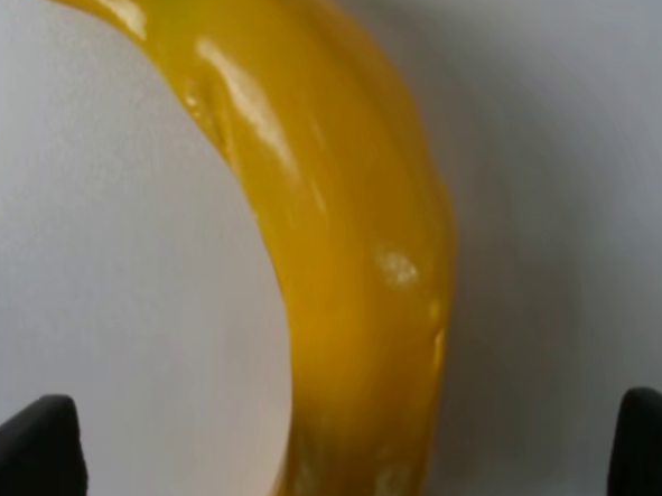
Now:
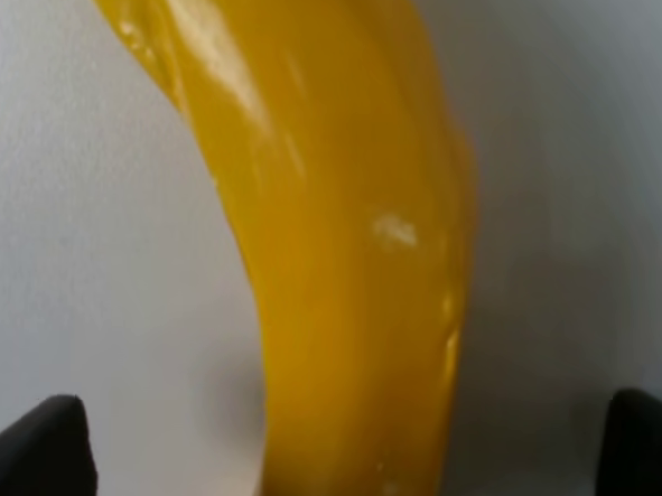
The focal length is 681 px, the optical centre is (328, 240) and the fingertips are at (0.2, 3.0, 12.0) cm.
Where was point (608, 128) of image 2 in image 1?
[558, 171]
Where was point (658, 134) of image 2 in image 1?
[597, 175]
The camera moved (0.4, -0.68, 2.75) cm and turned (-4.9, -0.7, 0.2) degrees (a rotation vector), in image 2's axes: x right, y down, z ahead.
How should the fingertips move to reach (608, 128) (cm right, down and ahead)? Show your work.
Match in image 1: (558, 171)
Lens distortion: small
Corrected for the turn = (558, 171) rotated by (4.9, 0.7, -0.2) degrees = (570, 110)
Shift in x = 570 - 608 = -38 px
Pixels from centre = 570 - 328 = 242 px
Depth = (focal length × move right - pixels from centre × move ahead) / shift = (681 × 0.4 - 242 × 2.75) / (-38) = (272.4 - 665.5) / (-38) = -393.1 / (-38) = 10.3 cm
Right of the camera = (x - centre x) × depth / focal length = (608 - 328) × 10.3 / 681 = 4.2 cm
Down from the camera = (y - centre y) × depth / focal length = (128 - 240) × 10.3 / 681 = -1.7 cm
From the fingertips = (right, down, depth) - fingertips = (4.2, -1.7, 10.3) - (0.2, 3.0, 12.0) = (4.0, -4.7, -1.7) cm
Is that point where the fingertips would close? no
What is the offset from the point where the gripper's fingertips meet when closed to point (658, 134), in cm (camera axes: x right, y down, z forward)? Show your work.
Match in image 1: (597, 175)
Lens distortion: small
Corrected for the turn = (597, 175) rotated by (4.9, 0.7, -0.2) degrees = (610, 114)
Shift in x = 610 - 658 = -48 px
Pixels from centre = 610 - 328 = 282 px
Depth = (focal length × move right - pixels from centre × move ahead) / shift = (681 × 0.4 - 282 × 2.75) / (-48) = (272.4 - 775.5) / (-48) = -503.1 / (-48) = 10.5 cm
Right of the camera = (x - centre x) × depth / focal length = (658 - 328) × 10.5 / 681 = 5.1 cm
Down from the camera = (y - centre y) × depth / focal length = (134 - 240) × 10.5 / 681 = -1.6 cm
From the fingertips = (right, down, depth) - fingertips = (5.1, -1.6, 10.5) - (0.2, 3.0, 12.0) = (4.9, -4.6, -1.5) cm
Is that point where the fingertips would close? no
